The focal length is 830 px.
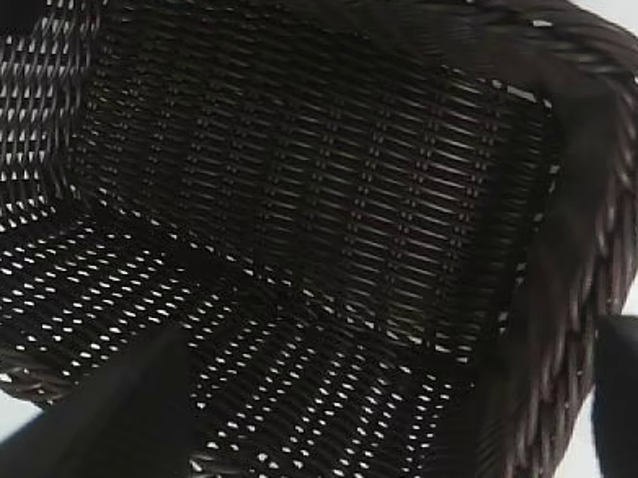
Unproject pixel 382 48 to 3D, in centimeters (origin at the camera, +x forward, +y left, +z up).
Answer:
(34.3, -2.6, 8.0)

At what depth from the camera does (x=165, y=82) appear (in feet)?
1.257

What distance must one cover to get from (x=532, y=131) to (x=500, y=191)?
0.091 feet

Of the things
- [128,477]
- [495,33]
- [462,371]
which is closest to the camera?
[128,477]

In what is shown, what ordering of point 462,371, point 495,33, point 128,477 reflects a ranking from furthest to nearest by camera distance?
point 462,371
point 495,33
point 128,477

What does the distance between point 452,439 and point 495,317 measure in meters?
0.055

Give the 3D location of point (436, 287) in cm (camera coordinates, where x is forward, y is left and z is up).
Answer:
(35.0, -4.9, -2.0)

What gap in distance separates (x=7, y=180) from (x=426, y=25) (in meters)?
0.216

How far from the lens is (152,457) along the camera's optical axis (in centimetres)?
11.1

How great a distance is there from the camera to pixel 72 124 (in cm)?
40.2

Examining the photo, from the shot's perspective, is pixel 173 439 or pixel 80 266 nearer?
pixel 173 439

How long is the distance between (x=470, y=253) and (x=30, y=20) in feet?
0.705

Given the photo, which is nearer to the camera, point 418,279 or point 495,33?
point 495,33

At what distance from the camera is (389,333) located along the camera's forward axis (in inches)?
14.19

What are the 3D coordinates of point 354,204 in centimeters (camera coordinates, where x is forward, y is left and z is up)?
(35.8, -1.5, 1.5)

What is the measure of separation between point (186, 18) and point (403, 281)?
0.500 ft

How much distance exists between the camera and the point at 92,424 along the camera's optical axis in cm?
9.5

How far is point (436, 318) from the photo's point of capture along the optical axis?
1.154 feet

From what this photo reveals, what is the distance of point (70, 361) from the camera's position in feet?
1.086

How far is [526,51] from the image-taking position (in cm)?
24.9

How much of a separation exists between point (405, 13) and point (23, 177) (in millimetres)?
214

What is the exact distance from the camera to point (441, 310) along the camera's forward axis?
0.350 meters

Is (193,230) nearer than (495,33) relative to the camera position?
No
